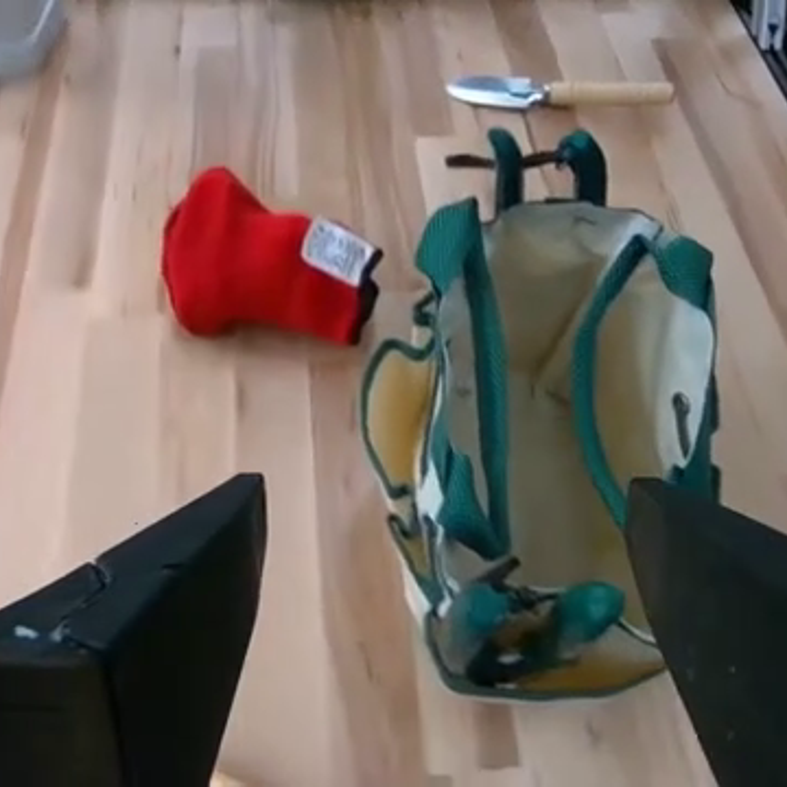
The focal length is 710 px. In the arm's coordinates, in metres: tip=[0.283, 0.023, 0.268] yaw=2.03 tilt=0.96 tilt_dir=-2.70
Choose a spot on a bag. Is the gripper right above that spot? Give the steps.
Bag: at (525, 624)
Where the gripper would land: (398, 770)
Gap right in the picture ≈ 0.035 m
Gap up in the picture ≈ 0.024 m
Picture right, in the arm's axes = (cos(yaw), sin(yaw)) = (cos(2.03), sin(2.03)) = (-0.443, 0.896)
Picture up, in the arm's axes = (-sin(yaw), cos(yaw)) = (-0.896, -0.443)
Move = gap right × picture right + gap up × picture up = 0.035 × (-0.443, 0.896) + 0.024 × (-0.896, -0.443) = (-0.037, 0.021) m
Target = tip + move = (0.283, 0.023) + (-0.037, 0.021) = (0.246, 0.044) m
Distance to move = √((-0.037)² + 0.021²) = 0.043 m
Lined up (within 0.02 m)? 0.043 ≥ 0.02, so no
